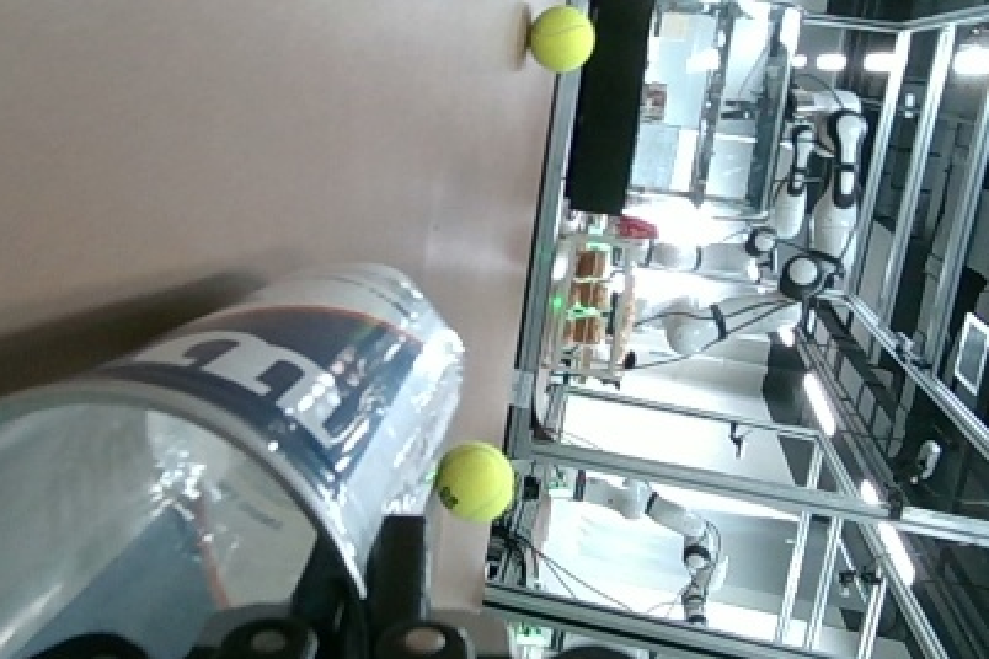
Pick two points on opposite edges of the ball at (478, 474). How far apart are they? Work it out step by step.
Actual size ≈ 6.5 cm
Opposite edges: (458, 516), (492, 448)
Size in pixels = √((492 − 458)² + (516 − 448)²) = 76 px
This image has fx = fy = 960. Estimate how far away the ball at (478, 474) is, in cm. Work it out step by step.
Distance from the camera = focal length × actual size / size in pixels = 960 × 6.5 / 76 = 82.1 cm
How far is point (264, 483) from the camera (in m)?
0.220
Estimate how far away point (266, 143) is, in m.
0.311
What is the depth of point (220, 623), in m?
0.133
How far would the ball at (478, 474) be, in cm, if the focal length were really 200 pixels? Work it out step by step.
Distance from the camera = focal length × actual size / size in pixels = 200 × 6.5 / 76 = 17.1 cm
